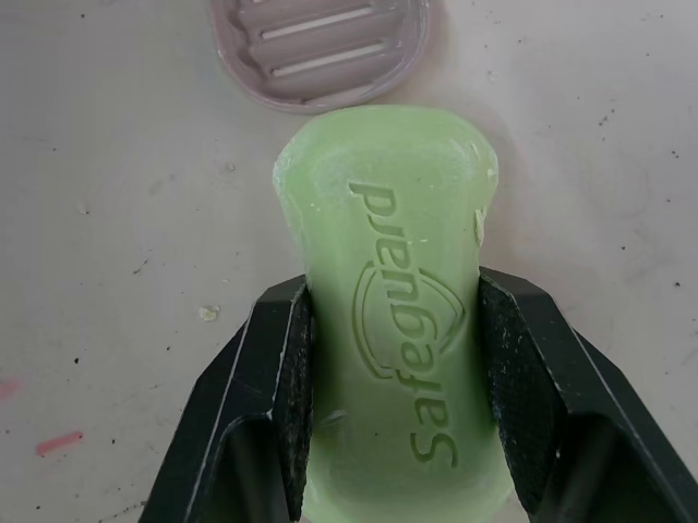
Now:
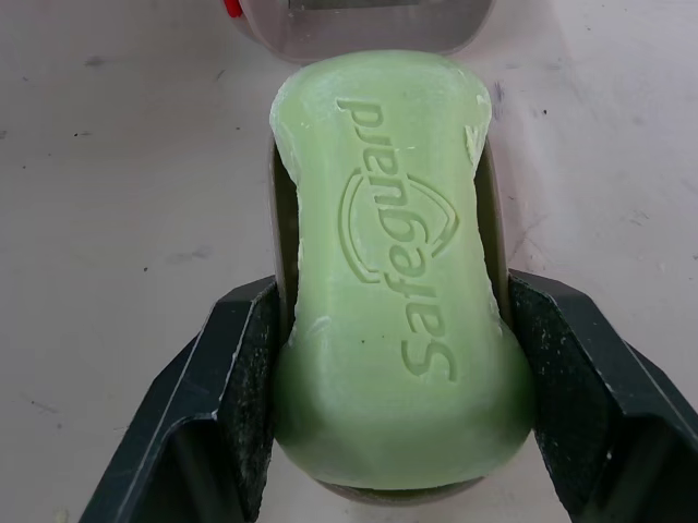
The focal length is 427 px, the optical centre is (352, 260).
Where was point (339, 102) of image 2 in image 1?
moved
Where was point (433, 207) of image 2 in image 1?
moved
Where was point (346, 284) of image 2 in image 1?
moved
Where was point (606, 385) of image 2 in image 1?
on the gripper
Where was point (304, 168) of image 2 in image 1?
moved
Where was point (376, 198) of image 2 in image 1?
moved
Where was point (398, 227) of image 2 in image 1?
moved
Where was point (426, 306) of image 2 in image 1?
moved
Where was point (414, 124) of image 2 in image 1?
moved
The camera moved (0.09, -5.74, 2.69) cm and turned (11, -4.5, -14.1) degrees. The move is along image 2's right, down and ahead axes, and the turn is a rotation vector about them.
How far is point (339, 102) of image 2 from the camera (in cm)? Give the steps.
In image 1: it moved, so can't triangulate
Depth ≈ 8.8 cm
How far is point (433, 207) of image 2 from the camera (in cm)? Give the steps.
In image 1: it moved, so can't triangulate
Depth ≈ 8.1 cm
